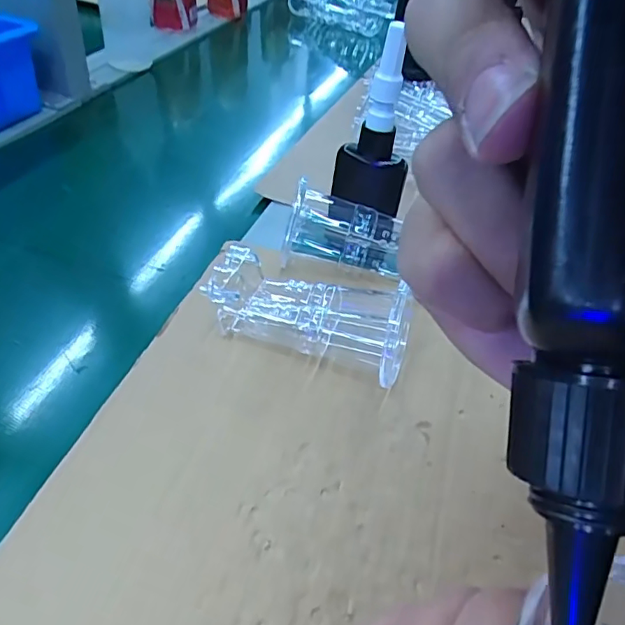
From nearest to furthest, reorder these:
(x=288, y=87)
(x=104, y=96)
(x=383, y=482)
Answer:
(x=383, y=482) < (x=104, y=96) < (x=288, y=87)

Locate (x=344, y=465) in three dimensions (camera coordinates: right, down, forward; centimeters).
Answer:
(1.8, 8.8, 30.9)

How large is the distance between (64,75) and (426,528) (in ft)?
2.082

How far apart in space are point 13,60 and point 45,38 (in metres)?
0.060

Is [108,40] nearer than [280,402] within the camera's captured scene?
No

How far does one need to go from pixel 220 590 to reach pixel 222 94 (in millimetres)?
995

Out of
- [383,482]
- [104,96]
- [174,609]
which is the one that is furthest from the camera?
[104,96]

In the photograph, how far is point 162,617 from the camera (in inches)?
9.52

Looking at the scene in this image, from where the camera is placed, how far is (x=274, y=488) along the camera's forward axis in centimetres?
29.8

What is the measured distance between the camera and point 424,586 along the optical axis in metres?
0.265

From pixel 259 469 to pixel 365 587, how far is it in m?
0.084

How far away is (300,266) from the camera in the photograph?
16.89 inches

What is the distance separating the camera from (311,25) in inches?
40.18

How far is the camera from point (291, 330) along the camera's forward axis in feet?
1.177

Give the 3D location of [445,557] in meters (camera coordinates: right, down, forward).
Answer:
(0.068, 0.125, 0.274)

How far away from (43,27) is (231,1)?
468mm

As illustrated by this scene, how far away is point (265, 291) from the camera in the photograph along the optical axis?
0.376m

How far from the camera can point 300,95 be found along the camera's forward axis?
4.238 feet

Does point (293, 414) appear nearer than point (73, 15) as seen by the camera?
Yes

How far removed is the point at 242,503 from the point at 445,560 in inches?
4.30

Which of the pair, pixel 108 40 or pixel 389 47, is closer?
pixel 389 47

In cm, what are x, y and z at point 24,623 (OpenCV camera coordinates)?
(-12.5, 13.5, 23.3)

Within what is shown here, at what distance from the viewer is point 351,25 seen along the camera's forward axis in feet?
3.162
